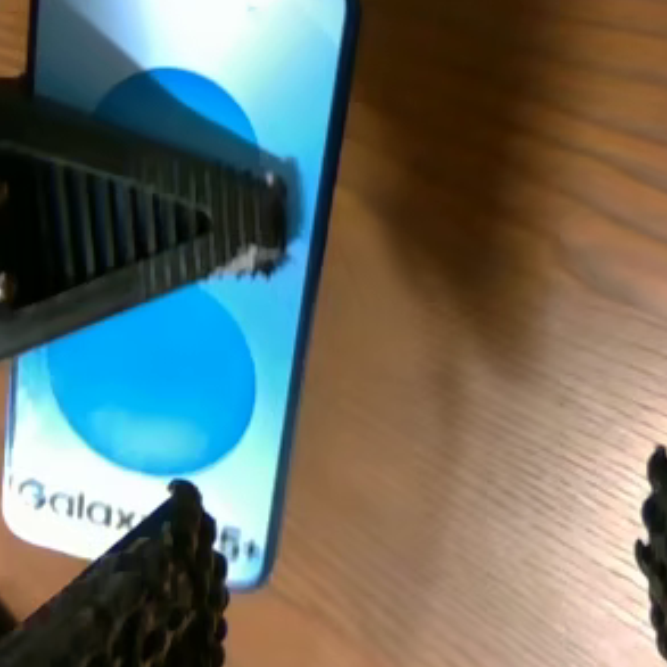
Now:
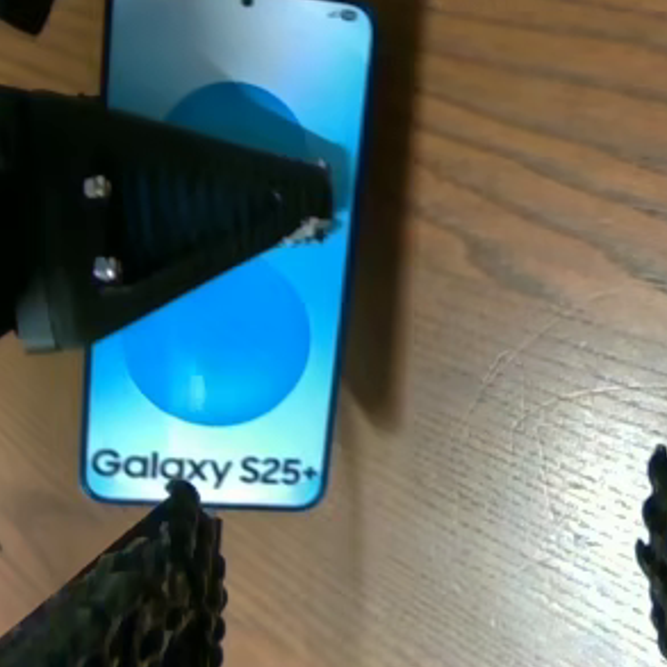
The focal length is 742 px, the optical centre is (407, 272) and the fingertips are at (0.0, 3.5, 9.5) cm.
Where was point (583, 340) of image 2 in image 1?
out of view
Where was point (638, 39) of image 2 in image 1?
out of view
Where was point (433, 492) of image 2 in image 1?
[505, 493]
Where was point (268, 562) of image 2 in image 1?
[331, 551]
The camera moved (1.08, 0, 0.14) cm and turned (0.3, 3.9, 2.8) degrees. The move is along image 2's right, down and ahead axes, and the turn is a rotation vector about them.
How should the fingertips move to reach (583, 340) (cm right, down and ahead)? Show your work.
Same point in image 1: out of view, so can't triangulate
Estimated depth ≈ 21.0 cm
Right of the camera = (x - centre x) · depth / focal length = (583 - 407) · 21.0 / 742 = 5.0 cm
Down from the camera = (y - centre y) · depth / focal length = (340 - 272) · 21.0 / 742 = 1.9 cm
Offset = (right, down, depth) - fingertips = (5.0, 1.9, 21.0) - (0.0, 3.5, 9.5) = (5.0, -1.6, 11.5) cm
Would the fingertips close on that exact spot? no
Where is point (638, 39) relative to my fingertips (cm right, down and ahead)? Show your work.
Same point in image 1: out of view, so can't triangulate
Estimated depth ≈ 19.0 cm
Right of the camera = (x - centre x) · depth / focal length = (638 - 407) · 19.0 / 742 = 5.9 cm
Down from the camera = (y - centre y) · depth / focal length = (39 - 272) · 19.0 / 742 = -6.0 cm
Offset = (right, down, depth) - fingertips = (5.9, -6.0, 19.0) - (0.0, 3.5, 9.5) = (5.9, -9.5, 9.5) cm
Would the fingertips close on that exact spot? no
